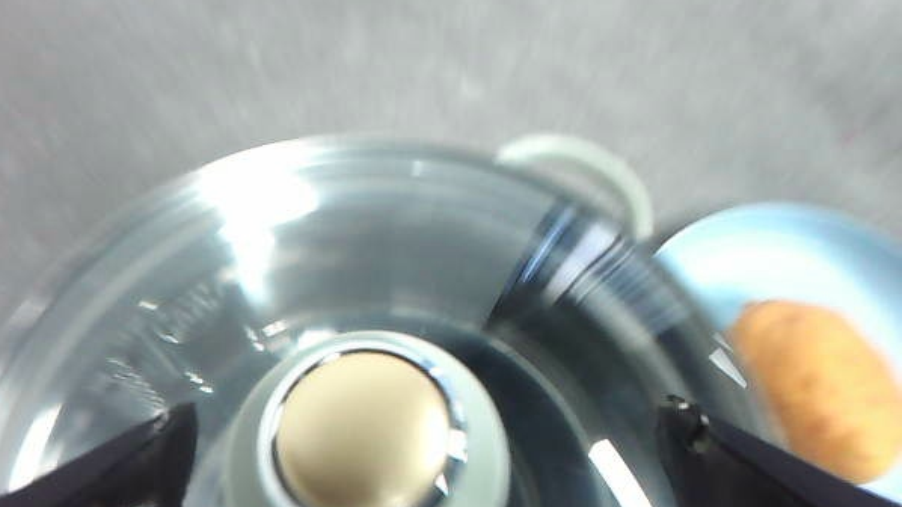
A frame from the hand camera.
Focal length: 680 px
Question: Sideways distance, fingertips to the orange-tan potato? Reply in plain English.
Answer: 7 in right, more or less.

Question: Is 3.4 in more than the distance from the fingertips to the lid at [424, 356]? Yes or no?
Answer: yes

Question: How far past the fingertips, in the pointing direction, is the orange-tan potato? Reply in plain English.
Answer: 6 in forward.

